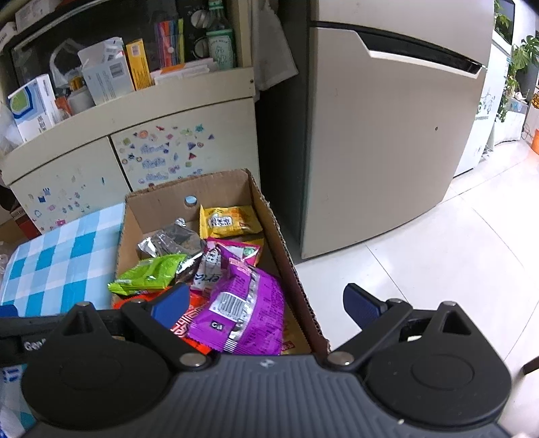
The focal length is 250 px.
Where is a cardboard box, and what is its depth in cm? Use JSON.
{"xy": [154, 207], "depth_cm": 34.8}
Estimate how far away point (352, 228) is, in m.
0.618
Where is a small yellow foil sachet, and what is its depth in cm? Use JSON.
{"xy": [219, 221], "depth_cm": 34.5}
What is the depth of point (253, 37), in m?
0.345
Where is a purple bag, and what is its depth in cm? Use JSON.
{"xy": [240, 320], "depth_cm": 20.2}
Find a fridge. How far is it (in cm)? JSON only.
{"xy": [362, 139], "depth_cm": 42.5}
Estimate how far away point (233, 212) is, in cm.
36.7
